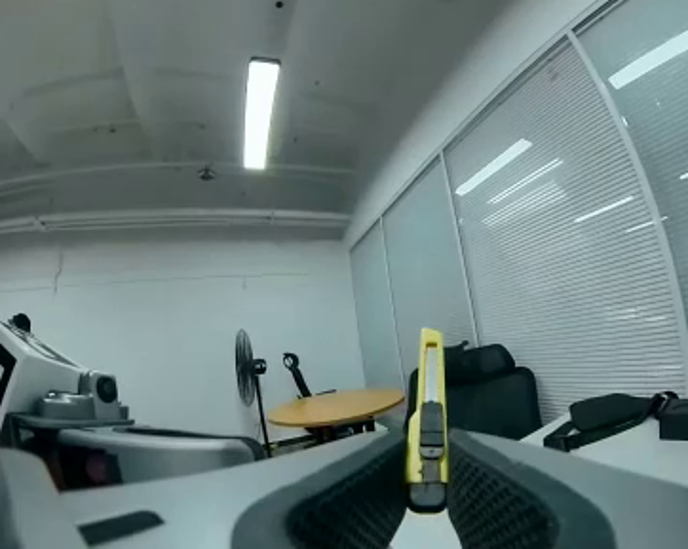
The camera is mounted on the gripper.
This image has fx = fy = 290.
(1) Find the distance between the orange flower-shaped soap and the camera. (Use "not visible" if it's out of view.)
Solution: not visible
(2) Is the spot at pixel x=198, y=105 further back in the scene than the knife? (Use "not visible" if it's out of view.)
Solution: yes
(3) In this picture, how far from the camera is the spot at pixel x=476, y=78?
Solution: 1.41 metres
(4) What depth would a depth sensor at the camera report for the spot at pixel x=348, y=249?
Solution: 3.71 metres
